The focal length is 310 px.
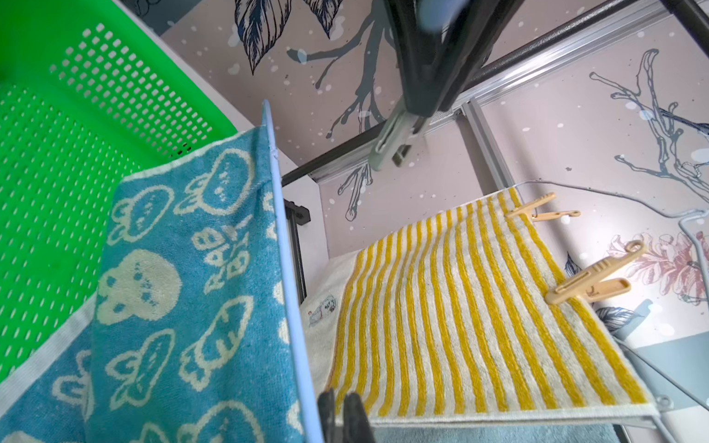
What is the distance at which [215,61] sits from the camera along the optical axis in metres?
0.578

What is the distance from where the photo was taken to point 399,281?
396mm

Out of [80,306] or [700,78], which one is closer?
[80,306]

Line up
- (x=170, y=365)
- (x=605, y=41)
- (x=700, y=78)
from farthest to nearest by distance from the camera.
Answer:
(x=605, y=41), (x=700, y=78), (x=170, y=365)

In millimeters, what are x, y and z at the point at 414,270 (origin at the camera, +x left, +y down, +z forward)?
(-74, 57, 389)

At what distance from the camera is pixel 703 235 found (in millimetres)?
531

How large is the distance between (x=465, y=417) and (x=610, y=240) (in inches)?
20.43

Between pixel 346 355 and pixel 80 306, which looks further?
pixel 346 355

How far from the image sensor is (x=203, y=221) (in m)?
0.210

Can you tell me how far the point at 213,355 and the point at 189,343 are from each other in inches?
0.90

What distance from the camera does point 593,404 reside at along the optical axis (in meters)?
0.207

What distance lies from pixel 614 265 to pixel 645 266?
410mm

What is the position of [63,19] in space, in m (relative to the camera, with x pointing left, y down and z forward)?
(0.245, -0.158, 0.252)

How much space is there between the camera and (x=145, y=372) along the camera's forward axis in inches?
7.45

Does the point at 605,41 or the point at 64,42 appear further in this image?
the point at 605,41

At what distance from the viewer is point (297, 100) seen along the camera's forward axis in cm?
68.7

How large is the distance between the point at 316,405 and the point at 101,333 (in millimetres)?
214

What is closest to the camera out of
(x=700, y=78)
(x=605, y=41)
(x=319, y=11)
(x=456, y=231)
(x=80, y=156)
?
(x=80, y=156)

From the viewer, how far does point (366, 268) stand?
472 millimetres

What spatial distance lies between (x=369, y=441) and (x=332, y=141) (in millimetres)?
781

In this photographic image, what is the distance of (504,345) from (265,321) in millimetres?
205

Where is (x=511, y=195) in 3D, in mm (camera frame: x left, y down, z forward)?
(-225, -35, 459)

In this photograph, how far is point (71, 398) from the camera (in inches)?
8.33
